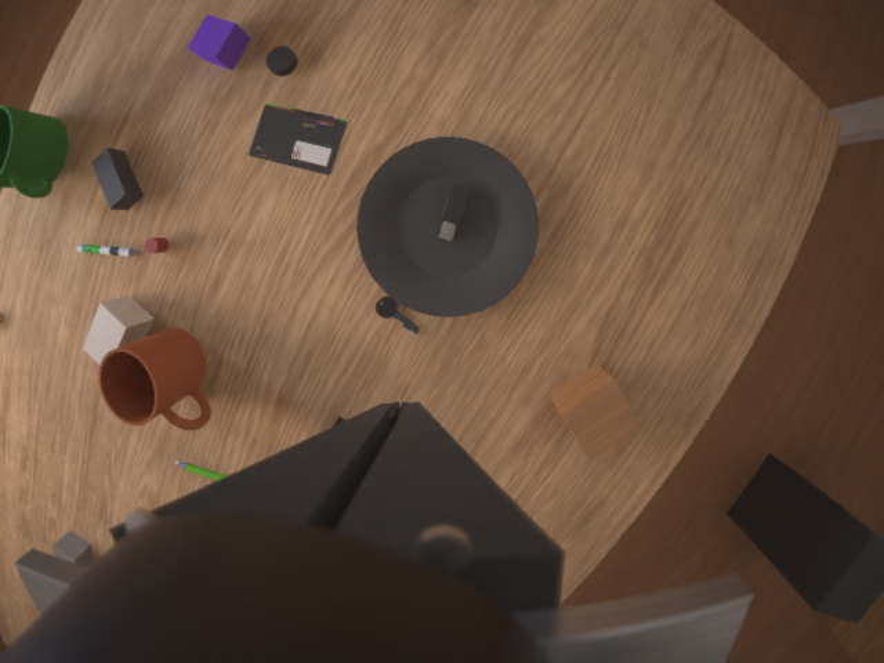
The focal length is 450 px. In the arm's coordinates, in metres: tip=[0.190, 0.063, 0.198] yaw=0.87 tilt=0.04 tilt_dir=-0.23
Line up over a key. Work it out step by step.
Key: at (394, 312)
Where the gripper would land: (428, 303)
Offset right in the picture ≈ -0.032 m
Offset up in the picture ≈ -0.009 m
Picture right, in the arm's axes = (cos(yaw), sin(yaw)) = (cos(0.87), sin(0.87)) = (0.645, 0.764)
Picture up, in the arm's axes = (-sin(yaw), cos(yaw)) = (-0.764, 0.645)
Move = offset right × picture right + offset up × picture up = -0.032 × (0.645, 0.764) + (-0.009) × (-0.764, 0.645) = (-0.014, -0.030) m
New position = tip + move = (0.190, 0.063) + (-0.014, -0.030) = (0.176, 0.033) m
Length of the move = √((-0.014)² + (-0.030)²) = 0.033 m
Lined up before the move (within 0.02 m)? 0.033 ≥ 0.02, so no
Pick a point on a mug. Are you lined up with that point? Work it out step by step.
Mug: at (169, 373)
Where the gripper would land: (428, 303)
Offset right in the picture ≈ -0.233 m
Offset up in the picture ≈ -0.041 m
Picture right, in the arm's axes = (cos(yaw), sin(yaw)) = (cos(0.87), sin(0.87)) = (0.645, 0.764)
Picture up, in the arm's axes = (-sin(yaw), cos(yaw)) = (-0.764, 0.645)
Move = offset right × picture right + offset up × picture up = -0.233 × (0.645, 0.764) + (-0.041) × (-0.764, 0.645) = (-0.119, -0.204) m
New position = tip + move = (0.190, 0.063) + (-0.119, -0.204) = (0.071, -0.141) m
Length of the move = √((-0.119)² + (-0.204)²) = 0.236 m
Lined up (within 0.02 m)? 0.236 ≥ 0.02, so no
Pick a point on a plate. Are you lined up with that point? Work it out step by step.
Plate: at (416, 227)
Where the gripper would land: (428, 303)
Offset right in the picture ≈ -0.008 m
Offset up in the picture ≈ 0.067 m
Picture right, in the arm's axes = (cos(yaw), sin(yaw)) = (cos(0.87), sin(0.87)) = (0.645, 0.764)
Picture up, in the arm's axes = (-sin(yaw), cos(yaw)) = (-0.764, 0.645)
Move = offset right × picture right + offset up × picture up = -0.008 × (0.645, 0.764) + 0.067 × (-0.764, 0.645) = (-0.056, 0.037) m
New position = tip + move = (0.190, 0.063) + (-0.056, 0.037) = (0.134, 0.100) m
Length of the move = √((-0.056)² + 0.037²) = 0.067 m
Lined up (within 0.02 m)? 0.067 ≥ 0.02, so no
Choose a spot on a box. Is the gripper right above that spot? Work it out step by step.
Box: at (116, 326)
Where the gripper would land: (428, 303)
Offset right in the picture ≈ -0.305 m
Offset up in the picture ≈ 0.002 m
Picture right, in the arm's axes = (cos(yaw), sin(yaw)) = (cos(0.87), sin(0.87)) = (0.645, 0.764)
Picture up, in the arm's axes = (-sin(yaw), cos(yaw)) = (-0.764, 0.645)
Move = offset right × picture right + offset up × picture up = -0.305 × (0.645, 0.764) + 0.002 × (-0.764, 0.645) = (-0.198, -0.232) m
New position = tip + move = (0.190, 0.063) + (-0.198, -0.232) = (-0.008, -0.169) m
Length of the move = √((-0.198)² + (-0.232)²) = 0.305 m
Lined up (within 0.02 m)? 0.305 ≥ 0.02, so no
